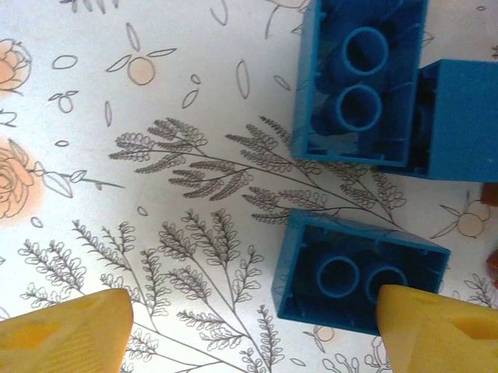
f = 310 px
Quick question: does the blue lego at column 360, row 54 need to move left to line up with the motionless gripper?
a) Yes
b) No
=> a) Yes
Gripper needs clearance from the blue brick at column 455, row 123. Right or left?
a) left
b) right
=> a) left
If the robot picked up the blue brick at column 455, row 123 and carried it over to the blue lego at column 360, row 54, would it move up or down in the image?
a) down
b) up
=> b) up
